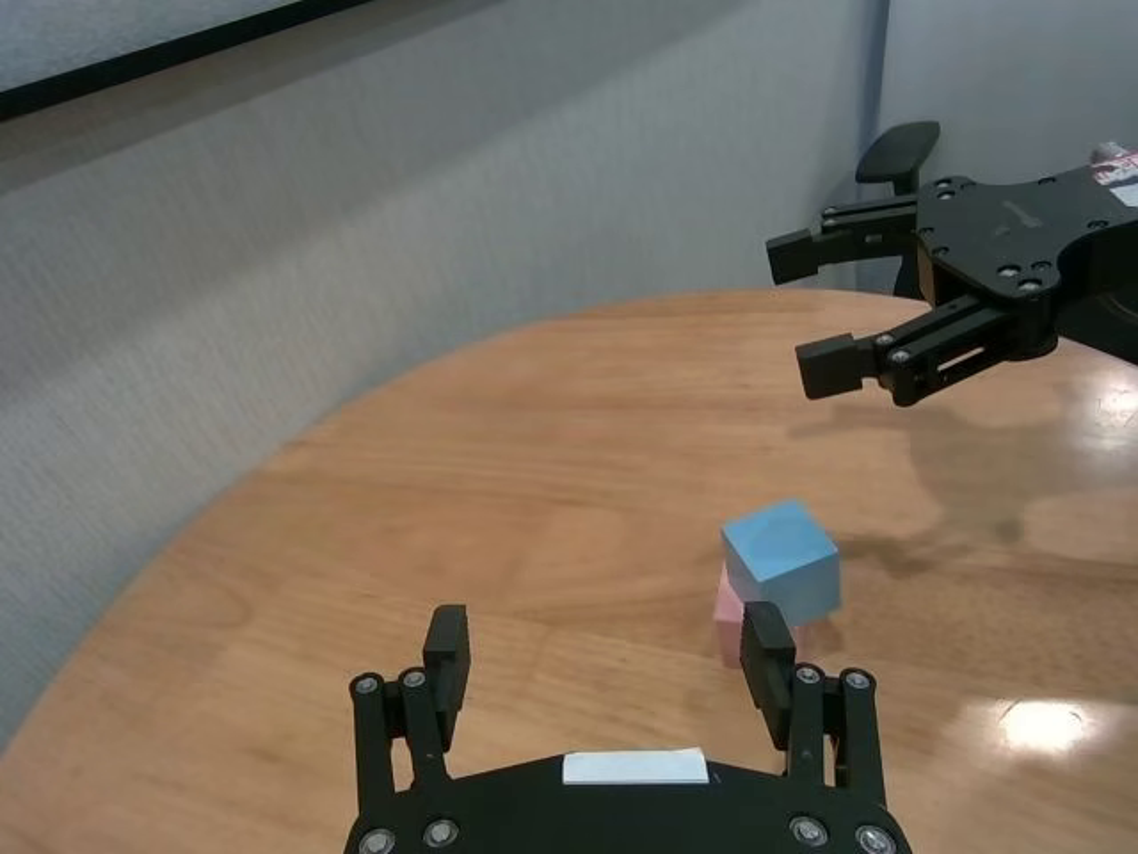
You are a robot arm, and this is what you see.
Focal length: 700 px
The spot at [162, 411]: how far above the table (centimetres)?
Around 7 centimetres

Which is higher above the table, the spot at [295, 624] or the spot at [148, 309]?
The spot at [148, 309]

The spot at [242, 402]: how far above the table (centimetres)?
Around 4 centimetres

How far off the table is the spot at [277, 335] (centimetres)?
Around 7 centimetres

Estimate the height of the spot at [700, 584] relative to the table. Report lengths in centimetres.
Around 0 centimetres

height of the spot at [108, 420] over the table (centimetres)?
Around 8 centimetres

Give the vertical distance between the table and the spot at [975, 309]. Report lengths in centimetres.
Around 12 centimetres

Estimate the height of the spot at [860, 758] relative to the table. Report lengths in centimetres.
Around 11 centimetres

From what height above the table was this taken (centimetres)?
Around 25 centimetres

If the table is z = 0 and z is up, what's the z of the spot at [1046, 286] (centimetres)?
Around 13 centimetres

